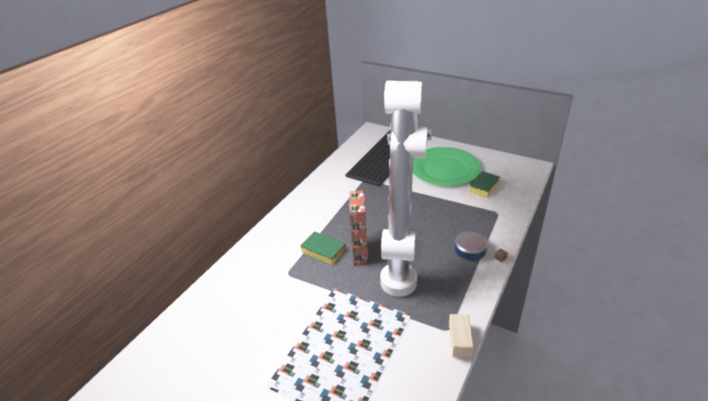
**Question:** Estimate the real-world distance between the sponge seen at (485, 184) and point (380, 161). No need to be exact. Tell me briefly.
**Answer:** Roughly 36 centimetres.

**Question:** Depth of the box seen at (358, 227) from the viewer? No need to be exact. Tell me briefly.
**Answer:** Around 119 centimetres.

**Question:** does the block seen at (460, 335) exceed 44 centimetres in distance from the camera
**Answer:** Yes.

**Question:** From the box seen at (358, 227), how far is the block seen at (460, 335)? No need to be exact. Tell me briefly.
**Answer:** Somewhere around 35 centimetres.

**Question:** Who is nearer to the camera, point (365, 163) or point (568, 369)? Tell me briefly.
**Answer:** Point (365, 163), it seems.

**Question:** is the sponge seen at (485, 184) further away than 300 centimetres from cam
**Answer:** No.

